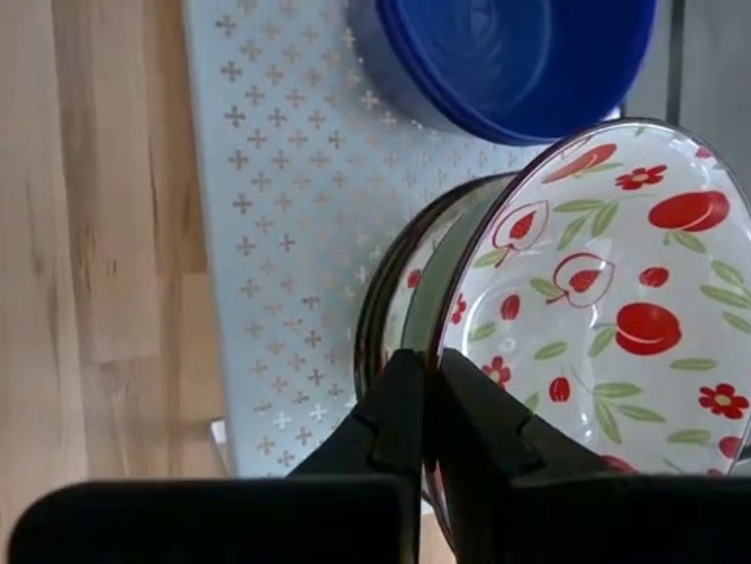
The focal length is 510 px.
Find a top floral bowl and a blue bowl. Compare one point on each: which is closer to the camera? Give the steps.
Top floral bowl: pixel (596, 295), depth ≈ 16.6 cm
Blue bowl: pixel (509, 71), depth ≈ 22.6 cm
Comparison: 16.6 < 22.6
Closer: top floral bowl
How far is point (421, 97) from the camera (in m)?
0.213
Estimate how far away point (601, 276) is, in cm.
16.4
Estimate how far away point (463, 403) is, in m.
0.077
